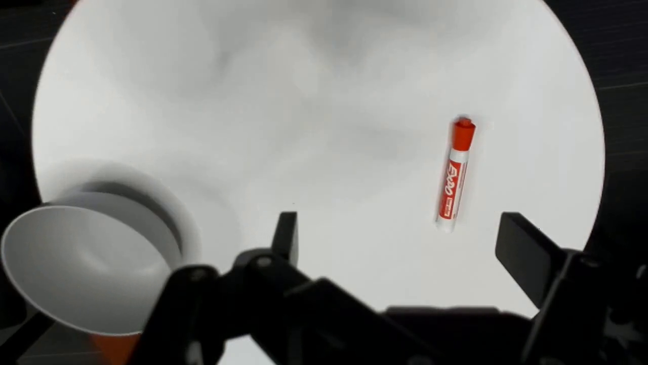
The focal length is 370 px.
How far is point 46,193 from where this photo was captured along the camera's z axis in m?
0.412

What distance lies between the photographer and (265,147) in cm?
36.5

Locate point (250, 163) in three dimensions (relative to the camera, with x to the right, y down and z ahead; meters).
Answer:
(-0.078, -0.020, 0.375)

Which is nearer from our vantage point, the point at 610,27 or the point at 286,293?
the point at 286,293

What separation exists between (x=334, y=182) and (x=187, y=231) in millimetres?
180

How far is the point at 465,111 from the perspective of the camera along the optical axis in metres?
0.338

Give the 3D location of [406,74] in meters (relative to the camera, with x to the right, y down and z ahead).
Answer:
(0.068, -0.095, 0.324)

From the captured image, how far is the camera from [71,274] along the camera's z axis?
43.6 cm

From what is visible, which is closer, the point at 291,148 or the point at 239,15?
the point at 239,15

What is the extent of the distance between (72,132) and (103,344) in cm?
172.1

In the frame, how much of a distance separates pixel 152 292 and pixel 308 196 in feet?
0.742

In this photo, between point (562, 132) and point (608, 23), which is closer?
point (562, 132)

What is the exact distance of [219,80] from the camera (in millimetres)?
335

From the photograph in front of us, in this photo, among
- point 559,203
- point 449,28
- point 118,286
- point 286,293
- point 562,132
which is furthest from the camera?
point 118,286

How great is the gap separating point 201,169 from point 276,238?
0.274m

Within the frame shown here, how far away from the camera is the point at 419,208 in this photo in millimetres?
392

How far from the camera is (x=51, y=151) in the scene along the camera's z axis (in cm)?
38.3

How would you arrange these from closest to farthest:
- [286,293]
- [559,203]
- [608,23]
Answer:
1. [286,293]
2. [559,203]
3. [608,23]

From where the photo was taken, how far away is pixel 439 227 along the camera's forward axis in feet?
1.258

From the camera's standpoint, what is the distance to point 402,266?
0.432 m

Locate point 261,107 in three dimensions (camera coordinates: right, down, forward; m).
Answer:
(-0.061, -0.071, 0.345)

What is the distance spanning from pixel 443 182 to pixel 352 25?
0.175 meters

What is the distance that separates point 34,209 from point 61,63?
0.138 meters
